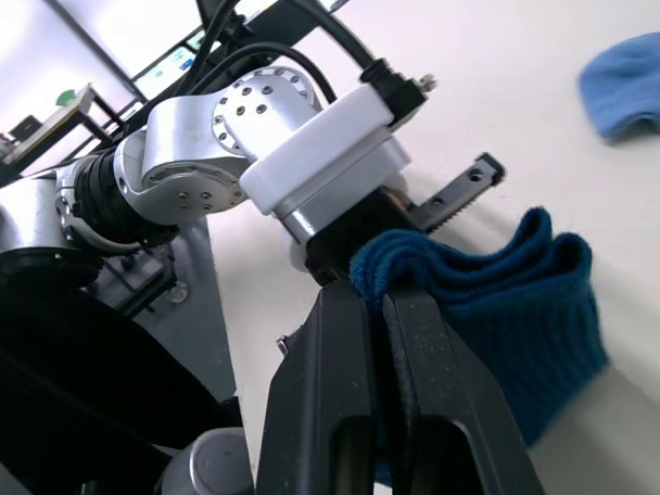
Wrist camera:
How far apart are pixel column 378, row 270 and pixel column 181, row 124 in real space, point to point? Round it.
0.17 m
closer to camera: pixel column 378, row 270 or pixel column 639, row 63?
pixel column 378, row 270
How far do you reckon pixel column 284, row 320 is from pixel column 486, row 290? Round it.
0.18 m
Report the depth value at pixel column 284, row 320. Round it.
0.26 m
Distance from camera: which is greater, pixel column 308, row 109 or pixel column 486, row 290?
pixel column 308, row 109
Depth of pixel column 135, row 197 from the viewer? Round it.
0.23 m
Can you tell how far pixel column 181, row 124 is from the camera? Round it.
0.22 m
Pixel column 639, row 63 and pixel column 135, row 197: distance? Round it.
0.28 m
